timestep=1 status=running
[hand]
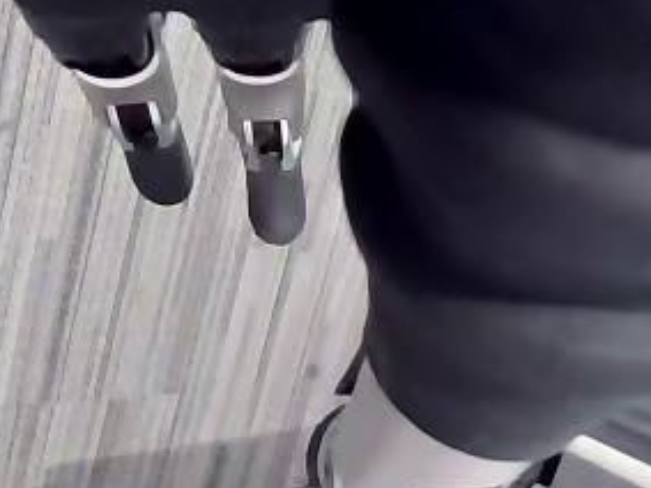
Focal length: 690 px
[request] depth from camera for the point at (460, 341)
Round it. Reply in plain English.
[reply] Estimated at 3in.
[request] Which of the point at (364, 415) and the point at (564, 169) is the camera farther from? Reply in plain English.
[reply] I'd go with the point at (364, 415).
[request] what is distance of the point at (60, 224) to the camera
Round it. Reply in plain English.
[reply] About 32in.
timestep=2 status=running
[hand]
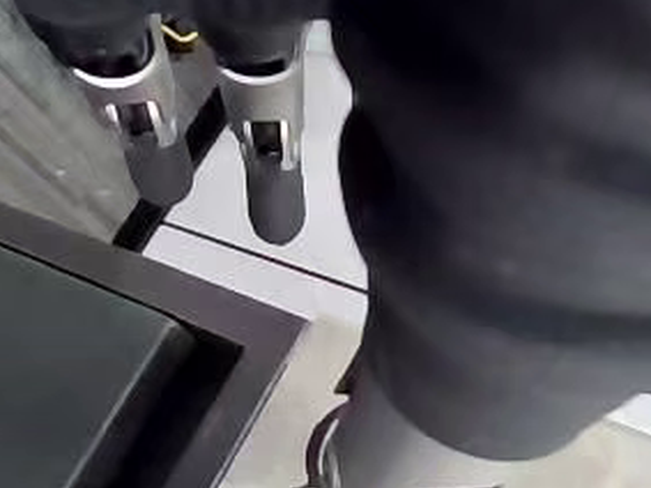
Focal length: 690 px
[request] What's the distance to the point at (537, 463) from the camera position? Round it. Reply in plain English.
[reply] Close to 6in.
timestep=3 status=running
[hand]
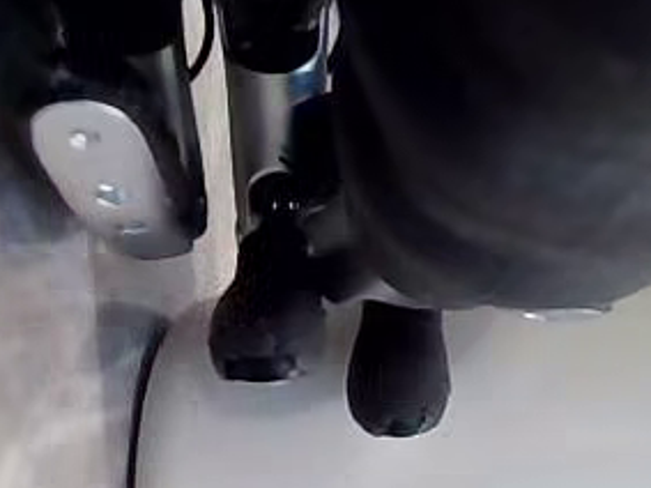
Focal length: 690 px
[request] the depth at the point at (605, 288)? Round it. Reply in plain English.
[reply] Depth: 3in.
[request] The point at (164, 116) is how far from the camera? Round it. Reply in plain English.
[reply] About 4in from the camera.
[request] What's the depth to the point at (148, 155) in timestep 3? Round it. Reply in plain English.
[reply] About 4in from the camera.
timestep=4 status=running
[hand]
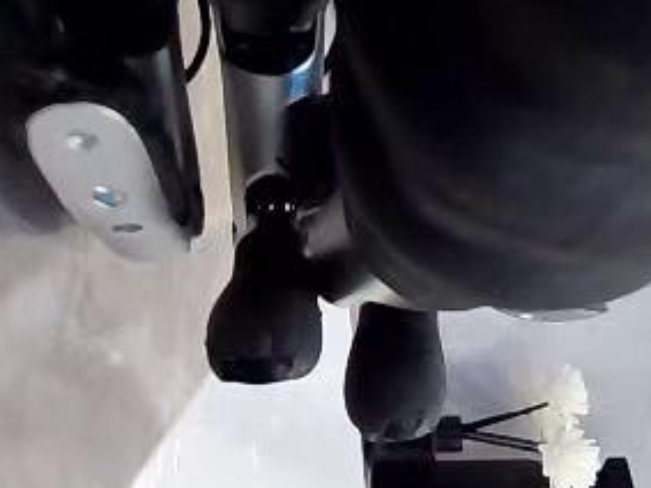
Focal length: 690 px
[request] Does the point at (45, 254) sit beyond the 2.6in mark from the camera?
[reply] Yes
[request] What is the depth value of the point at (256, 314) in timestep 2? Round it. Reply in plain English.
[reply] About 8in from the camera.
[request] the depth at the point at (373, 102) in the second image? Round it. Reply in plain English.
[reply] It's roughly 3in from the lens.
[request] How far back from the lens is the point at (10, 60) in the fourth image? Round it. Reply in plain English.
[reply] Its depth is about 5in.
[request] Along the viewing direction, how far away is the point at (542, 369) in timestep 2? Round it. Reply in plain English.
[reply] 3in.
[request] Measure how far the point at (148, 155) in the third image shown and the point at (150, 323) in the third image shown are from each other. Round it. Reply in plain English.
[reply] I get 2in.
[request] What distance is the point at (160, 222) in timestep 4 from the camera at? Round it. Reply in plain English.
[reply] Maybe 6in.
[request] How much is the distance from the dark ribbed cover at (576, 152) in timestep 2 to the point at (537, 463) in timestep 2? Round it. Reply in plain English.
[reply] My estimate is 4in.
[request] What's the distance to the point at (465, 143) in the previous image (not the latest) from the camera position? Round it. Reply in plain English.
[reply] Roughly 3in from the viewpoint.
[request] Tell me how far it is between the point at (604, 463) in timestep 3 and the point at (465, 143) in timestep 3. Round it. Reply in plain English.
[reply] Approximately 3in.
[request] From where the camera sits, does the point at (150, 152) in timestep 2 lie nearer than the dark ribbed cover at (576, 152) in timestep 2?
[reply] No
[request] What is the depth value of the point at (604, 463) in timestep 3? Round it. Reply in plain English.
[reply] Maybe 4in.
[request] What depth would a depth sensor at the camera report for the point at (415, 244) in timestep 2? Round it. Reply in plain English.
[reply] Roughly 3in.
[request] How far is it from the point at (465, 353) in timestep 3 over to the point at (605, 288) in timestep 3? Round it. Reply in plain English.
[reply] Best guess: 2in.
